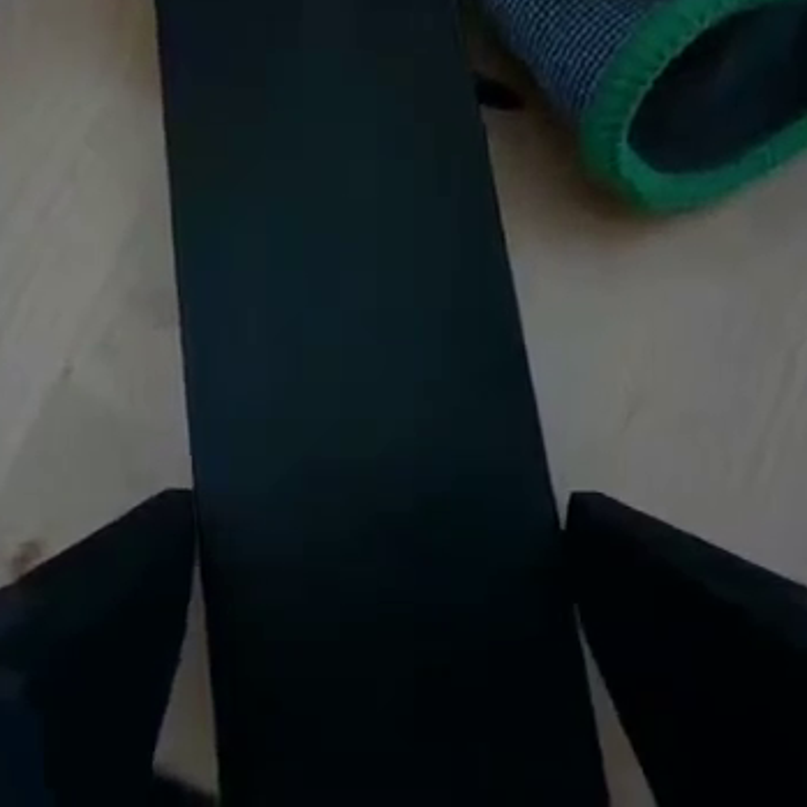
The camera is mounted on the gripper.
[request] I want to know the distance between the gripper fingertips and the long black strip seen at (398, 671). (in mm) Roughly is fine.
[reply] 22 millimeters
